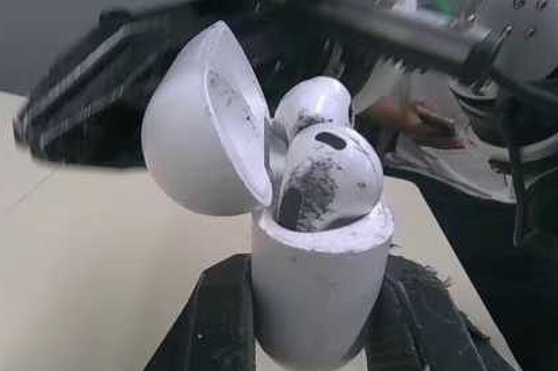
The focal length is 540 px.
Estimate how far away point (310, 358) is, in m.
0.08
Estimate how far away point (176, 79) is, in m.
0.08
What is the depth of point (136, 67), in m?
0.10
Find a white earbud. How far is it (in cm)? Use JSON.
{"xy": [335, 178], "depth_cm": 7.0}
